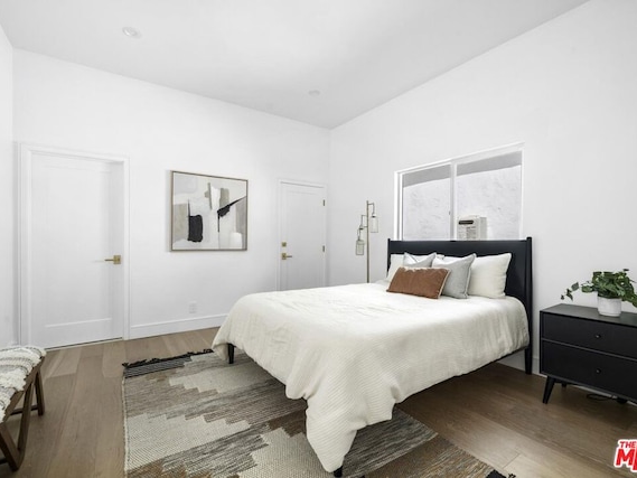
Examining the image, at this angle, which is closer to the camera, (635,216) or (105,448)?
(105,448)

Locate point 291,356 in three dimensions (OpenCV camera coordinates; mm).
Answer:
(-165, 710, 1894)

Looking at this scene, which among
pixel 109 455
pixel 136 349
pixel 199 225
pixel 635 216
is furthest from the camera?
pixel 199 225

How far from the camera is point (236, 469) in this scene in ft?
5.02

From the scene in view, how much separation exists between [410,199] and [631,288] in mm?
2279

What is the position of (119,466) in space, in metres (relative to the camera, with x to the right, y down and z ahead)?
(-0.99, 1.13, 1.53)

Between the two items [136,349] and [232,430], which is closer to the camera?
[232,430]

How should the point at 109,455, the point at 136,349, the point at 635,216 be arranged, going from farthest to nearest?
the point at 136,349, the point at 635,216, the point at 109,455

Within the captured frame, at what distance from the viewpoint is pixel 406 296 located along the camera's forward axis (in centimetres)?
280

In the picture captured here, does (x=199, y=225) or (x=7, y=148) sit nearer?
(x=7, y=148)

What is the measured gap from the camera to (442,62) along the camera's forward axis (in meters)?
3.27

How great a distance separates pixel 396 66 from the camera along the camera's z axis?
131 inches

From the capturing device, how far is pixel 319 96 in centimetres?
401

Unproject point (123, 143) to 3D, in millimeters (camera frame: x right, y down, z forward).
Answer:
(-2210, -1079, 3492)

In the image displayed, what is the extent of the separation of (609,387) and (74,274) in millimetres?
4674

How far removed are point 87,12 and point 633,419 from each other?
4.93 metres

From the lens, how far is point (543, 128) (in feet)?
8.92

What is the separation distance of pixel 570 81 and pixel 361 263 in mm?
2929

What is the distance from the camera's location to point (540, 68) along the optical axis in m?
2.74

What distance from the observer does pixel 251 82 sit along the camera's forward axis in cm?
365

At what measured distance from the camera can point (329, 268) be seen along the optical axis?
16.9 feet

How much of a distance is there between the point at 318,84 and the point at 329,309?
2.73m

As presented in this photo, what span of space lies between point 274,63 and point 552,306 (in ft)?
11.2
